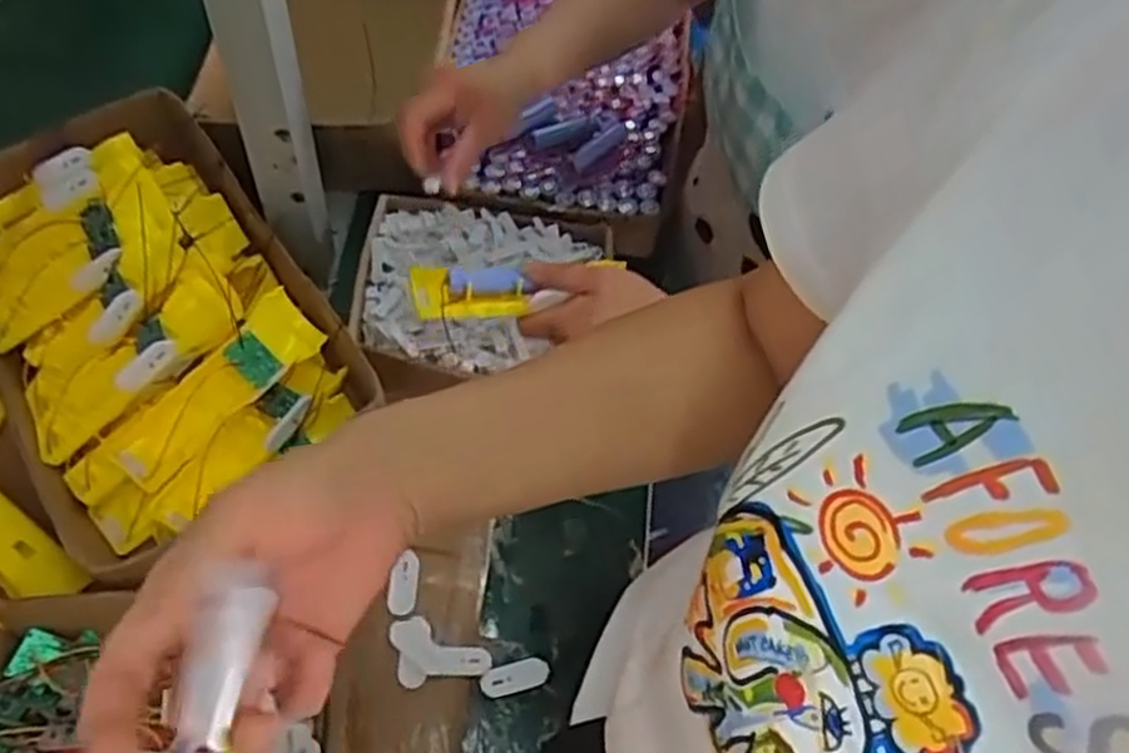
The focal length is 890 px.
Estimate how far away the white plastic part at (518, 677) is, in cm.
65.4
